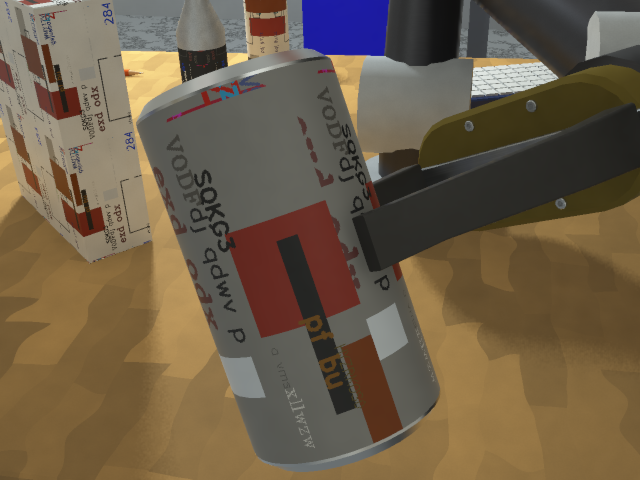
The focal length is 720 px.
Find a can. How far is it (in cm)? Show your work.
Location: (289, 260)
Opposite edges: (225, 67), (356, 461)
Apparent size = sqrt((356 - 225)**2 + (461 - 67)**2) = 415 px
Real size ~ 12.1 cm
Distance from the camera = focal length * real size / apparent size = 720 * 12.1 / 415 = 21.0 cm
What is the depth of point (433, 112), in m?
0.592
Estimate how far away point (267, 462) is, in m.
0.226
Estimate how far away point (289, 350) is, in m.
0.208
